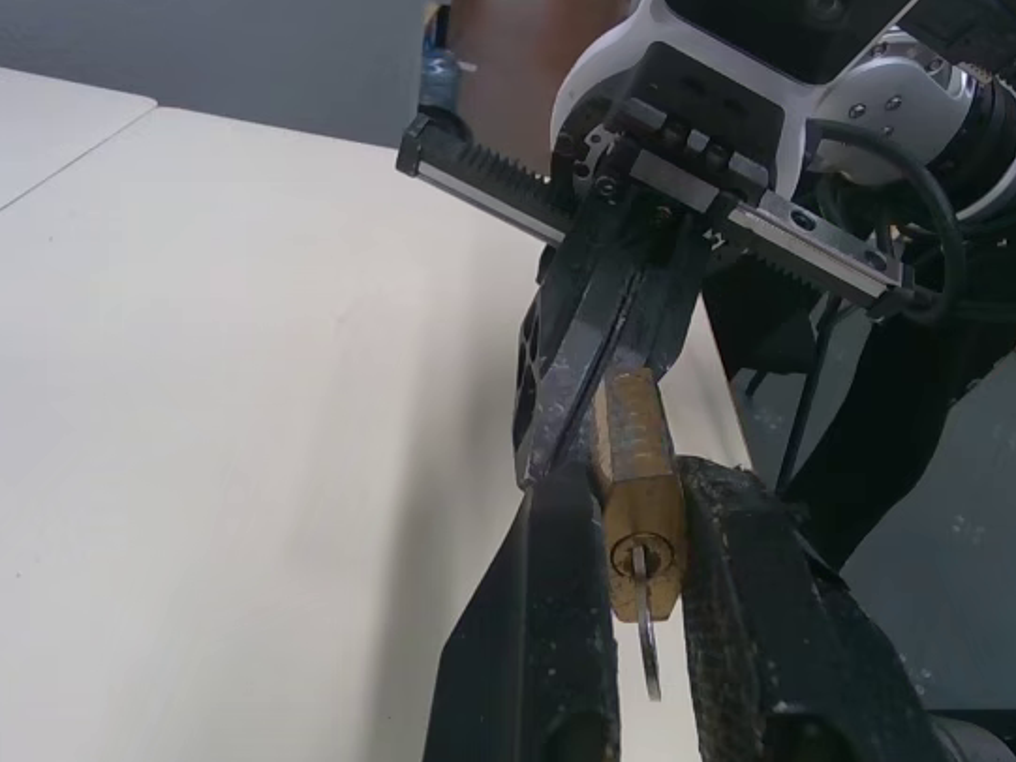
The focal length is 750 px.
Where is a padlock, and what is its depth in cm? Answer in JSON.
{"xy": [637, 490], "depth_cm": 8.3}
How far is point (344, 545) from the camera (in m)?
0.254
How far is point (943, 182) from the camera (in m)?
0.278
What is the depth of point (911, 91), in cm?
24.6
